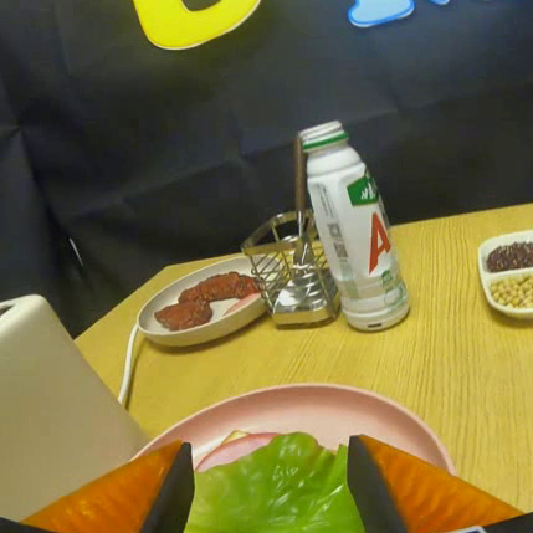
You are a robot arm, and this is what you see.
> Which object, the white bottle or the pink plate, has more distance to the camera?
the white bottle
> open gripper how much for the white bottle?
around 5.7 cm
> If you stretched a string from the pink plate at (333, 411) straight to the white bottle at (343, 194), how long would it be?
around 18.1 cm
